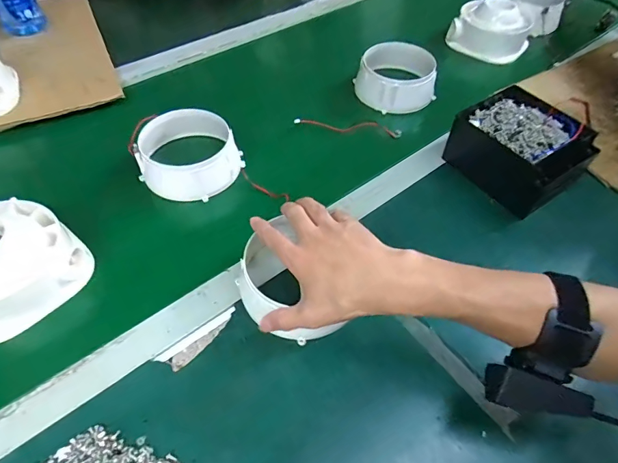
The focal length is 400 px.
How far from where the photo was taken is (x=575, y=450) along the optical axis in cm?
31.6

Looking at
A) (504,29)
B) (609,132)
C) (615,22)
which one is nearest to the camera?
(609,132)

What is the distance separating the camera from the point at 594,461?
1.018 feet

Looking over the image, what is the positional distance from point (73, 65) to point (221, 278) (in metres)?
0.498

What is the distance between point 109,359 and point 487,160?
1.563 ft

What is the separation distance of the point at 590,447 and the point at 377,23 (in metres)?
1.622

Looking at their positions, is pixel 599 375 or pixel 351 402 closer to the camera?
pixel 599 375

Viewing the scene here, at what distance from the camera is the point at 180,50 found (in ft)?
2.338

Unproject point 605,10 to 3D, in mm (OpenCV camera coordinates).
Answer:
(630, -469, 855)

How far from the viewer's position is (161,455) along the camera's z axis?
1.039 feet

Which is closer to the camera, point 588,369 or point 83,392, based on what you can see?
point 588,369

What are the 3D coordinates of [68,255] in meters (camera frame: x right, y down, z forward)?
(-0.248, 0.026, 0.410)

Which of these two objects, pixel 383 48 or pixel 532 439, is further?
pixel 383 48

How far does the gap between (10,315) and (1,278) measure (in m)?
0.038

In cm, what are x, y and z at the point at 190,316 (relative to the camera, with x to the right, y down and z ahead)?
(-12.0, 8.6, 39.7)

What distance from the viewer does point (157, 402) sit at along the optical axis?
1.128 feet

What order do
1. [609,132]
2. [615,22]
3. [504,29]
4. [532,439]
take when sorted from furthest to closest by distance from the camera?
[615,22], [504,29], [609,132], [532,439]

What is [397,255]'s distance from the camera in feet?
1.025

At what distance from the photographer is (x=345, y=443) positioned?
334 mm

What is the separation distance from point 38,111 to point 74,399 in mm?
439

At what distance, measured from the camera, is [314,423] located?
13.39 inches

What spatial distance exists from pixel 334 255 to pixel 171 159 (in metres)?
0.329

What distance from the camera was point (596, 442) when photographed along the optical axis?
31.1 cm
